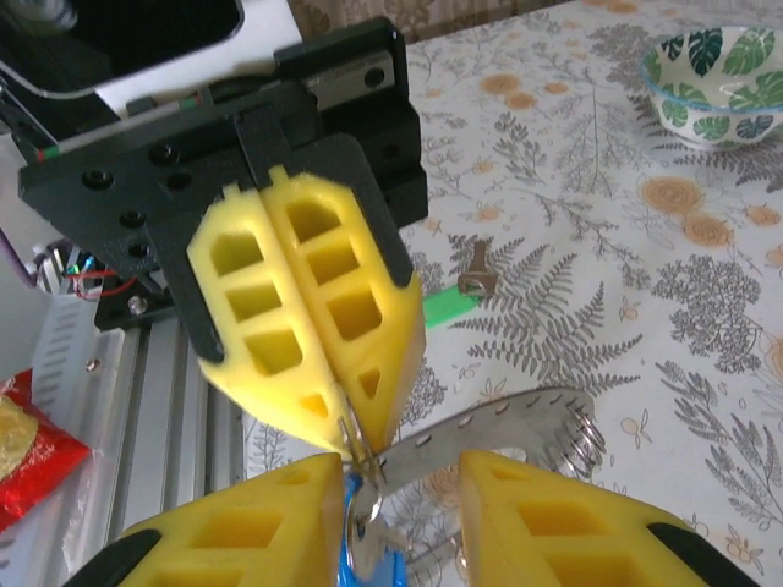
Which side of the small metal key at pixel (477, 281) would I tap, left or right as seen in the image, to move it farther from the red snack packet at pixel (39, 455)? left
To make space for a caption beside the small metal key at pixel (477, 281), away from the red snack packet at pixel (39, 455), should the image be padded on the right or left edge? right
